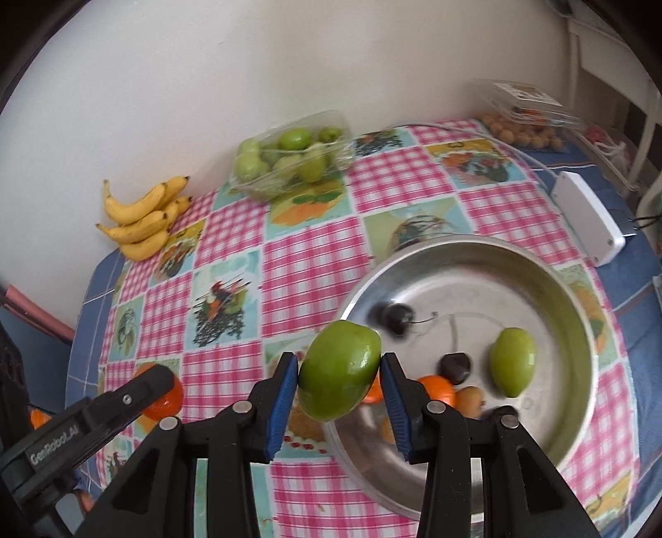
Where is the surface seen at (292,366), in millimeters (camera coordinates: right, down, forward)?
(-19, 33, 106)

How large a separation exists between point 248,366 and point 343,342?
0.552 ft

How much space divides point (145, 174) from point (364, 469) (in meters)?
0.590

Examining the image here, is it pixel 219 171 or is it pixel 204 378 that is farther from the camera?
pixel 219 171

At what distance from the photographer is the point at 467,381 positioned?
0.178m

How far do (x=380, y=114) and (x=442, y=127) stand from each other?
0.342ft

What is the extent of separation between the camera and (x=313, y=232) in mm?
293

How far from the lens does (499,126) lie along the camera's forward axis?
28.5 centimetres

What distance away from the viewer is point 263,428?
0.070 metres

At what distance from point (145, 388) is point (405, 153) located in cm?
39.7

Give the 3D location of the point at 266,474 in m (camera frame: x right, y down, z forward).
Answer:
(-0.064, 0.168, 0.184)

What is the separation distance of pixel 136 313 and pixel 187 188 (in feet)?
0.854

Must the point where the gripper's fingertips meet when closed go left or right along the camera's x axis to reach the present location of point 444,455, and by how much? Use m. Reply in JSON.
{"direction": "right", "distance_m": 0.029}

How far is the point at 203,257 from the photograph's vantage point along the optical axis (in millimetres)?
336

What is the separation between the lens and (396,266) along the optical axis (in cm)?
21.0

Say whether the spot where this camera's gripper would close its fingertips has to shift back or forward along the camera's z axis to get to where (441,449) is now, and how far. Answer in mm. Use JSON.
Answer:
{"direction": "back", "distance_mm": 72}

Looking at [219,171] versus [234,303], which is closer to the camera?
[234,303]

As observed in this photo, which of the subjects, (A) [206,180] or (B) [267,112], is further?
(A) [206,180]

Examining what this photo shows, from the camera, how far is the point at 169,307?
317 mm

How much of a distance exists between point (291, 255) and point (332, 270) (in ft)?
0.188

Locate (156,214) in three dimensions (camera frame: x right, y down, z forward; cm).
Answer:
(-31.4, -13.5, 34.9)

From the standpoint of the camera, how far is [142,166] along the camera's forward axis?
35.4 centimetres

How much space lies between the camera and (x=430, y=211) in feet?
0.855

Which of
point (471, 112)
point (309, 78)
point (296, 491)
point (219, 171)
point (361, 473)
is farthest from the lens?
point (219, 171)

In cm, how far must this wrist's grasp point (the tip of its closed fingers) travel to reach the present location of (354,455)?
8.6

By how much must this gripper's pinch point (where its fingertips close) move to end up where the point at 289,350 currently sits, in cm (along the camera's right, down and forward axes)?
(-4.5, 1.9, 10.7)

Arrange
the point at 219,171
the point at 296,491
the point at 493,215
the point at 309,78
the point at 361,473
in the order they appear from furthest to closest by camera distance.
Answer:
the point at 219,171, the point at 309,78, the point at 493,215, the point at 296,491, the point at 361,473
